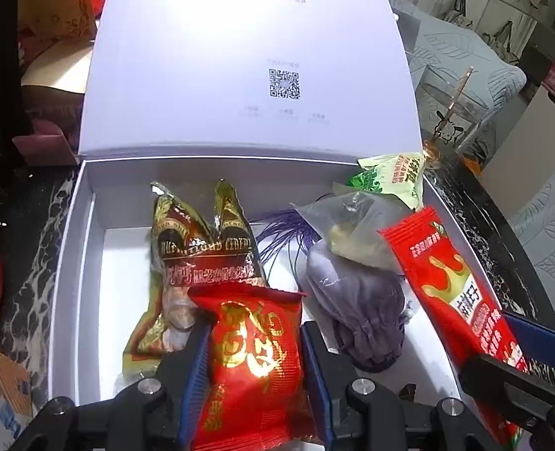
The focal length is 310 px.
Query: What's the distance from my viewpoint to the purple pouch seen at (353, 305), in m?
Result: About 0.149 m.
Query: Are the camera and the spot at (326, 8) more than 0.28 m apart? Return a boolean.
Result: False
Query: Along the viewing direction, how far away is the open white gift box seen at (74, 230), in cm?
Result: Estimated at 11.2 cm.
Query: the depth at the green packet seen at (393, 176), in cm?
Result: About 16.6 cm from the camera.
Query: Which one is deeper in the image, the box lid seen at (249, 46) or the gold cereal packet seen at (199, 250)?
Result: It's the box lid.
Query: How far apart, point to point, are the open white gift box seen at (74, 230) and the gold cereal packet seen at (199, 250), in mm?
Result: The distance is about 57 mm.
